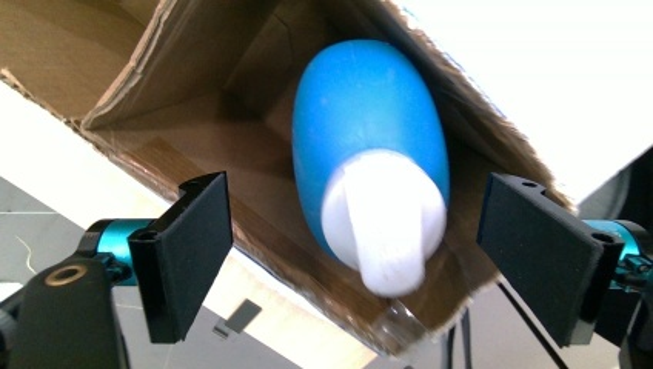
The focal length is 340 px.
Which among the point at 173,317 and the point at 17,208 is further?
the point at 17,208

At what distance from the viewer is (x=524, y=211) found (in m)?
0.082

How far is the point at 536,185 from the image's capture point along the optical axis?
8.9 centimetres

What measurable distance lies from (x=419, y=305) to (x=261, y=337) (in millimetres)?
267

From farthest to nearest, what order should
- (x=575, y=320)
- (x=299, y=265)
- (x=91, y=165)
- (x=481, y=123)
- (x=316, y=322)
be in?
1. (x=316, y=322)
2. (x=91, y=165)
3. (x=299, y=265)
4. (x=481, y=123)
5. (x=575, y=320)

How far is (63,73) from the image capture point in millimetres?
127

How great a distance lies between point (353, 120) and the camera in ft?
0.330

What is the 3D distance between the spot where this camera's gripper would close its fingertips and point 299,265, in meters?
0.048

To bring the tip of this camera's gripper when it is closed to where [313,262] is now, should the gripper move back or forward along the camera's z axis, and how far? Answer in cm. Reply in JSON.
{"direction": "forward", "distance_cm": 3.8}

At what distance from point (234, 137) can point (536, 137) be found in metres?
0.240

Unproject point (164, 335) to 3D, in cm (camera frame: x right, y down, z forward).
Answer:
(-3.4, 3.2, 7.0)

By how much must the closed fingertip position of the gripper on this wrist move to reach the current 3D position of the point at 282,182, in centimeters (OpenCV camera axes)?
(-3.6, -0.3, 8.5)

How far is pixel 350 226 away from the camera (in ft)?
0.271

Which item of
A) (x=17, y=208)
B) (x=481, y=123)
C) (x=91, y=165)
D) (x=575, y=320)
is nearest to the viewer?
(x=575, y=320)

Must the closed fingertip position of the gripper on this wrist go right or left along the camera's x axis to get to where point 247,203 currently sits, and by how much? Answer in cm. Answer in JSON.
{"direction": "left", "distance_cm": 4.5}

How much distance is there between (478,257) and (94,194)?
33.2cm

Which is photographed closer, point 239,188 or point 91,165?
point 239,188

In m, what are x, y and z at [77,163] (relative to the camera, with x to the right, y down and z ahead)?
(-0.228, -0.019, 0.304)

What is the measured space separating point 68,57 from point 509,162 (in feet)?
0.605

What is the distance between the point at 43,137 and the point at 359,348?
37.3cm

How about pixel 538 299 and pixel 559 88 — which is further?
pixel 559 88

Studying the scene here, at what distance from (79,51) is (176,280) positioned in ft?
0.448

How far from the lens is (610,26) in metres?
0.245

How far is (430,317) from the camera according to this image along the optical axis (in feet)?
0.479

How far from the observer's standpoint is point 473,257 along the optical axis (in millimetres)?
147

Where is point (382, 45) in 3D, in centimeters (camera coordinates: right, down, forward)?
(1.9, -4.8, 11.6)

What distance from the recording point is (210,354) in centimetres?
109.1
